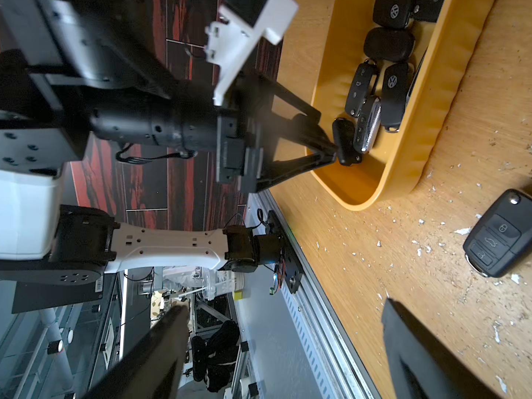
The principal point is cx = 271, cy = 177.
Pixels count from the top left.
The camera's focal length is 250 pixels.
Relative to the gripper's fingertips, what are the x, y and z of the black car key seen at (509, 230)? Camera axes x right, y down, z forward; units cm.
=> (16.3, -1.4, 8.0)
